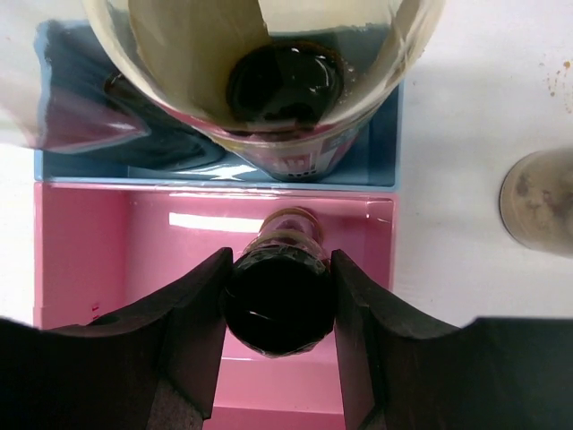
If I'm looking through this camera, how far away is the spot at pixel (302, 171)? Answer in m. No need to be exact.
Close to 0.14m.

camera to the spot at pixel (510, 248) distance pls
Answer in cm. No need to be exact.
23cm or so.

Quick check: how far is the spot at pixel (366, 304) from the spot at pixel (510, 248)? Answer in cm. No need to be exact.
roughly 18cm

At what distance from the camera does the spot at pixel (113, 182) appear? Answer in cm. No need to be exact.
Maybe 16cm.

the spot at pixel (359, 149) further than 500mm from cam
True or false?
False

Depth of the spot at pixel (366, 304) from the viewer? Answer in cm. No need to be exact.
About 9cm from the camera.

